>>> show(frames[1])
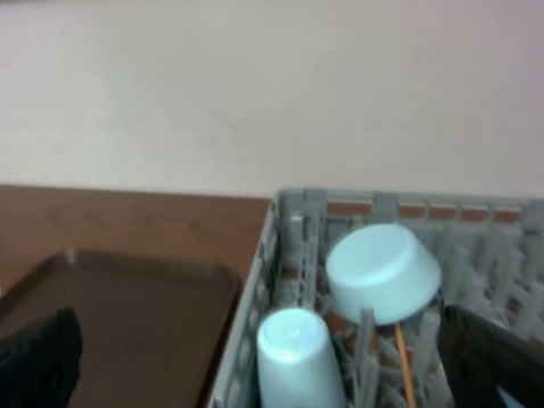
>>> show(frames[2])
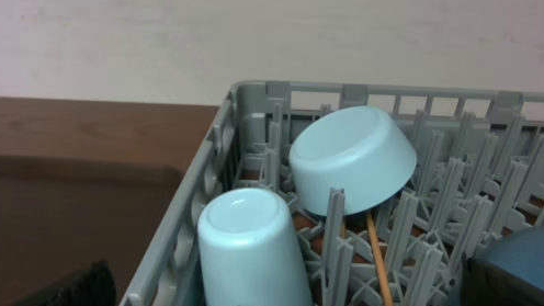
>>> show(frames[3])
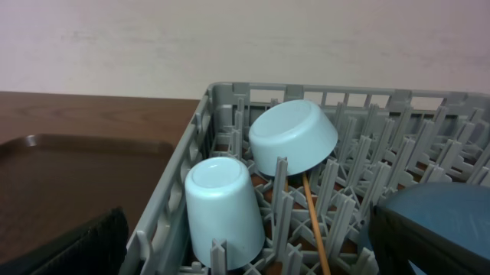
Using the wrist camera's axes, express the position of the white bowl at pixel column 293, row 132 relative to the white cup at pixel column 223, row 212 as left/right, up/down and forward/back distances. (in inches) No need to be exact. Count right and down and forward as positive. [3, -3, 3]
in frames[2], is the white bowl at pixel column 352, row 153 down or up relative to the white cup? up
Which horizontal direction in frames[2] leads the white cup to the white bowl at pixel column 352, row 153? right
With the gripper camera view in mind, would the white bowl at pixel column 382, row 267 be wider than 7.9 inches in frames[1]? No
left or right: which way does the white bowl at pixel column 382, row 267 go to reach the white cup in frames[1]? left
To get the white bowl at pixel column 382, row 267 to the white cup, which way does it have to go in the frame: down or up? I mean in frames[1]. down
